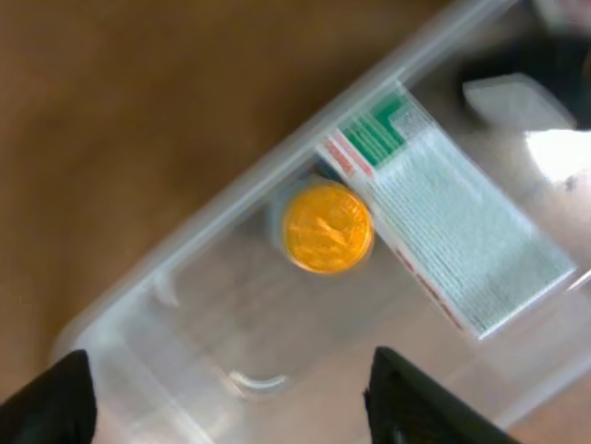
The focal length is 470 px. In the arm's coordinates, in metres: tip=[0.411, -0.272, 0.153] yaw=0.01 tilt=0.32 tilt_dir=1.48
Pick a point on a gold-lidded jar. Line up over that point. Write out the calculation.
Gold-lidded jar: pixel (327, 230)
Where the gripper would land: (225, 233)
Gap right in the image ≈ 0.042 m
Gap up in the image ≈ 0.013 m
Image right, in the arm's axes = (cos(yaw), sin(yaw)) = (cos(0.01), sin(0.01)) = (1.000, 0.010)
Image up, in the arm's axes = (-sin(yaw), cos(yaw)) = (-0.010, 1.000)
Move = gap right · image right + gap up · image up = 0.042 · (1.000, 0.010) + 0.013 · (-0.010, 1.000) = (0.042, 0.013) m
Goal = tip + move = (0.411, -0.272) + (0.042, 0.013) = (0.453, -0.259) m
Distance to move = √(0.042² + 0.013²) = 0.044 m
Lined up before moving (within 0.02 m)? 0.044 ≥ 0.02, so no
